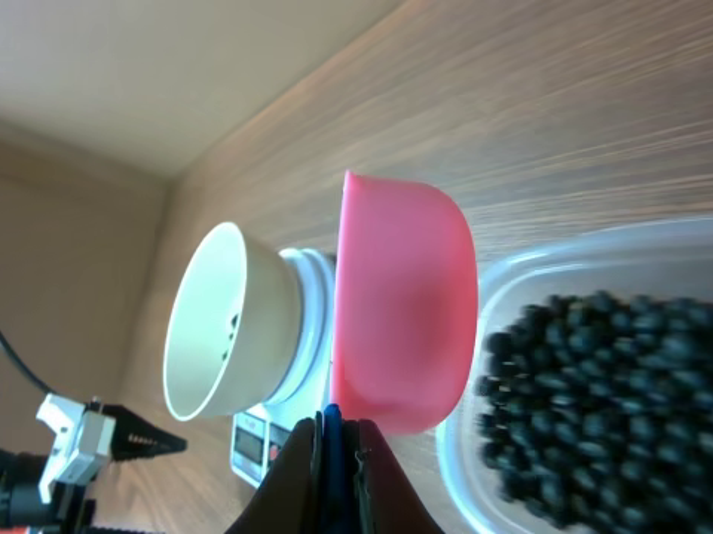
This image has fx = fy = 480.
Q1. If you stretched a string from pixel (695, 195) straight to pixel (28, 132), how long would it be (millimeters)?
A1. Approximately 1074 mm.

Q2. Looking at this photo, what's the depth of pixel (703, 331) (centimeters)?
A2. Approximately 16.6 cm.

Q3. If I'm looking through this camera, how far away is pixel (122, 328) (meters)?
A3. Approximately 1.039 m.

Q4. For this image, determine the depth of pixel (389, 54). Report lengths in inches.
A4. Approximately 18.2 in.

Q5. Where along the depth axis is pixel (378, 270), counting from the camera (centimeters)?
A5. Approximately 11.7 cm.

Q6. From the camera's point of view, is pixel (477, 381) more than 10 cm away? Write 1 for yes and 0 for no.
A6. 1

